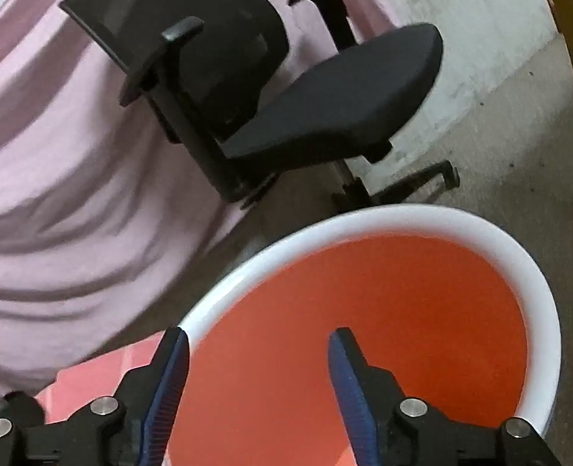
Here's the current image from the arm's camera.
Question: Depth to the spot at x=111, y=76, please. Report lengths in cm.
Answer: Approximately 80.8 cm.

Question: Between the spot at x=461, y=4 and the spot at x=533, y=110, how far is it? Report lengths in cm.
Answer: 49.7 cm

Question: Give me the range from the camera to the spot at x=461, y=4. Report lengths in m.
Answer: It's about 1.131 m away.

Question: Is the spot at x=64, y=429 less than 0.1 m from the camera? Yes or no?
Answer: Yes

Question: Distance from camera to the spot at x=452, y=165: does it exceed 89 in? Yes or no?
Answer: No

